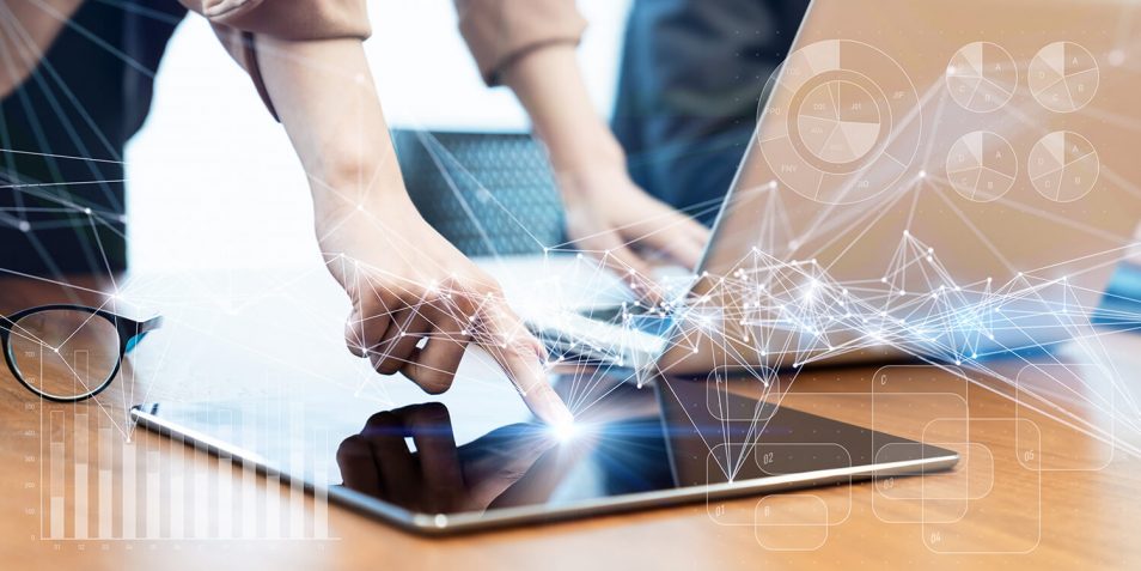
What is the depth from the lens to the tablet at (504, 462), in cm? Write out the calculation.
Edges: (133, 410), (959, 457)
Actual size across the line of sight ≈ 37.3 cm
Size in the image = √((959 − 133)² + (457 − 410)²) = 827 px
Focal length ≈ 930 px
Depth = focal length × actual size / size in the image = 930 × 37.3 / 827 = 41.9 cm
